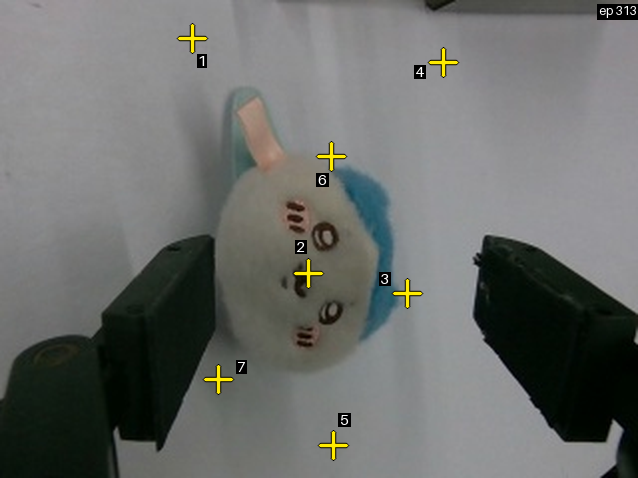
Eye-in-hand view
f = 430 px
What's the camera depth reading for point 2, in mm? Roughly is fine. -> About 112 mm.
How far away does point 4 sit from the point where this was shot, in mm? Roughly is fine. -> About 175 mm.
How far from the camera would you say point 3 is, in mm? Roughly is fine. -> About 179 mm.
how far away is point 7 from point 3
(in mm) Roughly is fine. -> About 82 mm.
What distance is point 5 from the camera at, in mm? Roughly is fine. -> About 168 mm.
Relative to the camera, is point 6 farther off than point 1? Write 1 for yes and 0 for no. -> 1
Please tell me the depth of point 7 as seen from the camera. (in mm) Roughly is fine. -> About 141 mm.
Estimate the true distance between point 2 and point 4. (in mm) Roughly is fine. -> About 114 mm.
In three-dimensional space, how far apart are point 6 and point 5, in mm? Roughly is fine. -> About 110 mm.
